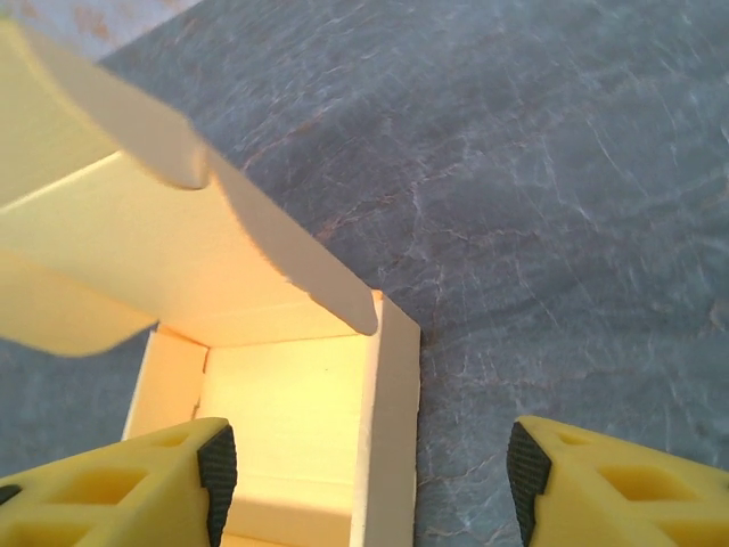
Report the depth value at point (340,392). Report lengths in millimetres. Answer in a sentence. Point (340,392) sits about 221 mm away.
Compute the depth of point (589,339) in camera coordinates. Report lengths in millimetres. Answer in a sentence. I'd say 175 mm.
Report the depth value at point (29,405). Report lengths in millimetres. Tell me briefly. About 373 mm.
distance camera point (207,262)
Report lengths in millimetres. Tell me briefly. Somewhere near 176 mm.
Tell me if point (227,91) is farther away than point (469,100). Yes or no? yes
In this picture, how far from the camera is point (508,291) in millimetres? Answer in a sentence. Its depth is about 199 mm.
I want to know how far point (340,392) is from point (469,100). Report lengths in millimetres. Tell me briefly. Around 176 mm.
